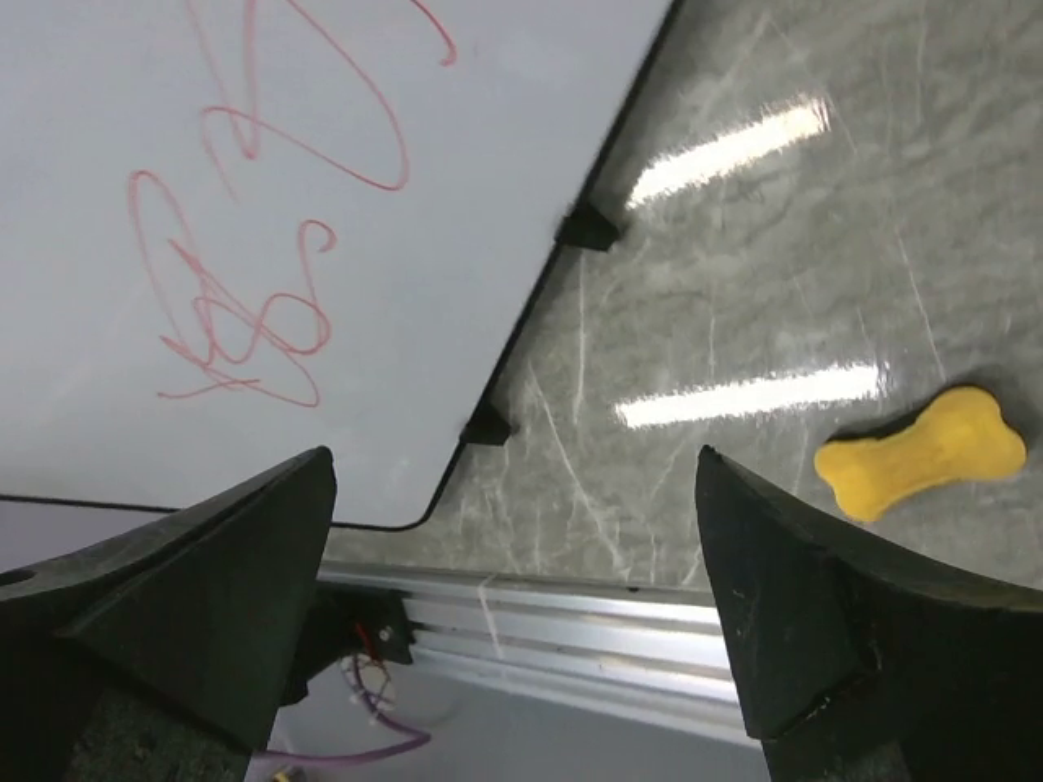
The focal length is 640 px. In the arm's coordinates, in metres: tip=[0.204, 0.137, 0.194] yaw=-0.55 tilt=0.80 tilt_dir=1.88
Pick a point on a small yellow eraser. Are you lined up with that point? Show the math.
Small yellow eraser: pixel (957, 440)
Where the gripper would land if it went straight down: (784, 304)
Gap right in the picture ≈ 0.077 m
Gap up in the picture ≈ -0.038 m
Picture right, in the arm's axes = (cos(yaw), sin(yaw)) = (cos(-0.55), sin(-0.55)) = (0.853, -0.523)
Picture up, in the arm's axes = (-sin(yaw), cos(yaw)) = (0.523, 0.853)
Move = gap right × picture right + gap up × picture up = 0.077 × (0.853, -0.523) + (-0.038) × (0.523, 0.853) = (0.046, -0.073) m
Target = tip + move = (0.204, 0.137) + (0.046, -0.073) = (0.250, 0.064) m
Length of the move = √(0.046² + (-0.073)²) = 0.086 m
Lined up (within 0.02 m)? 0.086 ≥ 0.02, so no
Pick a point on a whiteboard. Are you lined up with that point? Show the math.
Whiteboard: pixel (281, 212)
Where the gripper would land if it went straight down: (784, 304)
Gap right in the picture ≈ -0.187 m
Gap up in the picture ≈ 0.039 m
Picture right, in the arm's axes = (cos(yaw), sin(yaw)) = (cos(-0.55), sin(-0.55)) = (0.853, -0.523)
Picture up, in the arm's axes = (-sin(yaw), cos(yaw)) = (0.523, 0.853)
Move = gap right × picture right + gap up × picture up = -0.187 × (0.853, -0.523) + 0.039 × (0.523, 0.853) = (-0.139, 0.131) m
Target = tip + move = (0.204, 0.137) + (-0.139, 0.131) = (0.065, 0.268) m
Length of the move = √((-0.139)² + 0.131²) = 0.191 m
Lined up (within 0.02 m)? 0.191 ≥ 0.02, so no
